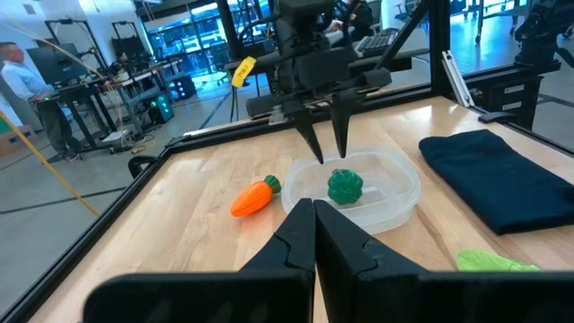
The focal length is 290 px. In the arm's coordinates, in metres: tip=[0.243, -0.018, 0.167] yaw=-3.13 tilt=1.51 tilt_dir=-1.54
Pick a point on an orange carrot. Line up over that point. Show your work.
Orange carrot: pixel (253, 197)
Going straight down, the gripper lands: below the image
Gap right in the image ≈ -0.101 m
Gap up in the image ≈ 0.292 m
Image right, in the arm's axes = (cos(yaw), sin(yaw)) = (cos(-3.13), sin(-3.13)) = (-1.000, -0.012)
Image up, in the arm's axes = (-sin(yaw), cos(yaw)) = (0.012, -1.000)
Move = gap right * image right + gap up * image up = -0.101 * (-1.000, -0.012) + 0.292 * (0.012, -1.000) = (0.105, -0.291) m
New position = tip + move = (0.243, -0.018) + (0.105, -0.291) = (0.348, -0.309) m
Distance to move = sqrt(0.105^2 + (-0.291)^2) = 0.309 m
Already lined up (within 0.02 m)? 0.309 >= 0.02, so no
